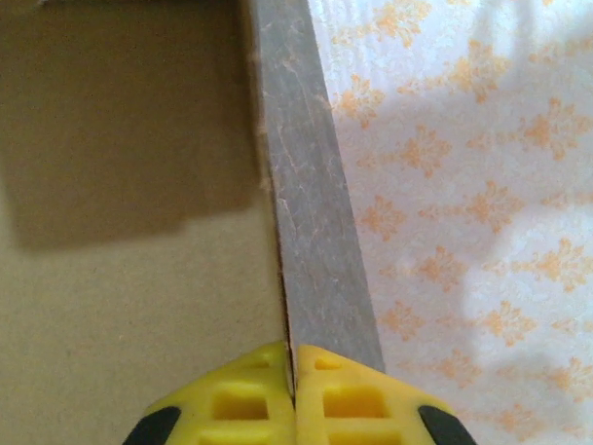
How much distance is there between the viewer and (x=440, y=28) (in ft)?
1.24

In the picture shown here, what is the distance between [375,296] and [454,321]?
0.10 m

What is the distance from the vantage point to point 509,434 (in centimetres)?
48.8

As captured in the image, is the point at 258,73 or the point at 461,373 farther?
the point at 461,373

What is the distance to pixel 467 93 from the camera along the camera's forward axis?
386 mm

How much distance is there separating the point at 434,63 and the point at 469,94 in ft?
0.16

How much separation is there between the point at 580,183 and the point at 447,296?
0.612 feet

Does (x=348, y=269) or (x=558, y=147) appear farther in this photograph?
(x=348, y=269)

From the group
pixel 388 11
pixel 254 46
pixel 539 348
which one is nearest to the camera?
pixel 254 46

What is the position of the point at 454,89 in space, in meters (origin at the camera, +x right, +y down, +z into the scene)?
(0.163, -0.138, 0.390)

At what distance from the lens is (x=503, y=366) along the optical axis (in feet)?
1.51

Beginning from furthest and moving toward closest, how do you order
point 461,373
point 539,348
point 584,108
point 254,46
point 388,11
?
point 461,373, point 539,348, point 388,11, point 584,108, point 254,46

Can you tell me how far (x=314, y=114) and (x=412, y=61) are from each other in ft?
0.38

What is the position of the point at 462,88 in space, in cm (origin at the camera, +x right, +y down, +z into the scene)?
(16.9, -13.7, 38.6)

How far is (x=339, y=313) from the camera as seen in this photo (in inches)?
16.67

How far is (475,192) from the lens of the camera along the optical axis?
413mm

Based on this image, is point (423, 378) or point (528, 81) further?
point (423, 378)

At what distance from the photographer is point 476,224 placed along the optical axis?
423 mm

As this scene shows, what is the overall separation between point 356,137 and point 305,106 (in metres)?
0.09

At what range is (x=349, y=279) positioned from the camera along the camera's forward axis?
0.45 metres

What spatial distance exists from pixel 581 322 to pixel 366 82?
0.35 metres

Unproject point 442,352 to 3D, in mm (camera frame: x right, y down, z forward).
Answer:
(190, 170, 493)

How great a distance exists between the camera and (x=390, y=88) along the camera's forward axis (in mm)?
417
